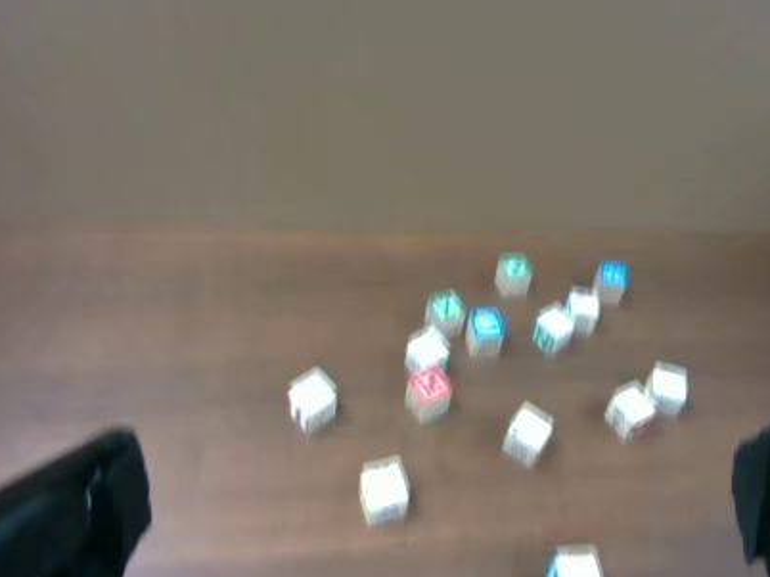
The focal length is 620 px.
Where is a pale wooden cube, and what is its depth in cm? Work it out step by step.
Position in the image: (529, 432)
Endpoints: (513, 459), (540, 410)
Apparent size = √((540 − 513)² + (459 − 410)²) = 56 px
Real size ≈ 4.8 cm
Distance from the camera = focal length × real size ÷ apparent size = 620 × 4.8 ÷ 56 = 53.1 cm
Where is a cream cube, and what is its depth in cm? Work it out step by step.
Position in the image: (384, 478)
Endpoints: (361, 496), (407, 485)
Apparent size = √((407 − 361)² + (496 − 485)²) = 47 px
Real size ≈ 3.6 cm
Distance from the camera = focal length × real size ÷ apparent size = 620 × 3.6 ÷ 47 = 47.5 cm
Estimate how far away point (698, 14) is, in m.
0.631
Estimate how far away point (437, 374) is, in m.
0.562
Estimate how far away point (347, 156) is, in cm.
68.2
